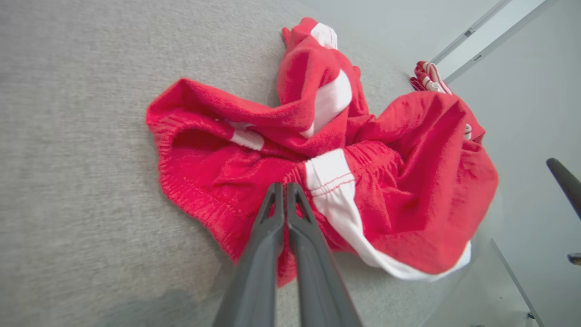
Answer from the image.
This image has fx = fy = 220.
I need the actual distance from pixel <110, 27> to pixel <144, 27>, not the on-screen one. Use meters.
About 0.021 m.
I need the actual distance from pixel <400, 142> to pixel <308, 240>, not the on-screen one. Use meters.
About 0.100 m.
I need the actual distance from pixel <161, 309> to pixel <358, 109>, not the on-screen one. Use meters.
About 0.170 m.
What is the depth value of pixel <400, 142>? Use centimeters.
The camera is 13.8 cm from pixel <400, 142>.
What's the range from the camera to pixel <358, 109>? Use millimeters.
Roughly 169 mm.
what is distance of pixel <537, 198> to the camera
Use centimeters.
83.3 cm, roughly.
